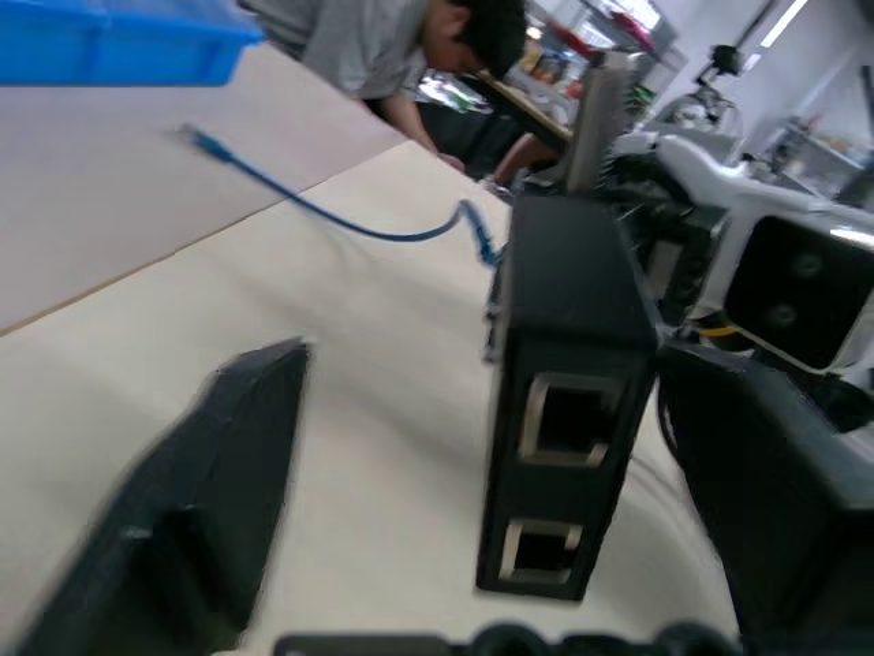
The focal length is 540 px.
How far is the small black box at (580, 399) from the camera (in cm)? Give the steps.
Real size ~ 2.4 cm
Edge pixels: (498, 393), (645, 404)
Size in pixels = sqrt((645 - 498)**2 + (404 - 393)**2) = 147 px
Depth = focal length * real size / size in pixels = 540 * 2.4 / 147 = 8.8 cm
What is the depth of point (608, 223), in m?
0.119
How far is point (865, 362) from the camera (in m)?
0.157
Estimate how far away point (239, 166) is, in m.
0.414
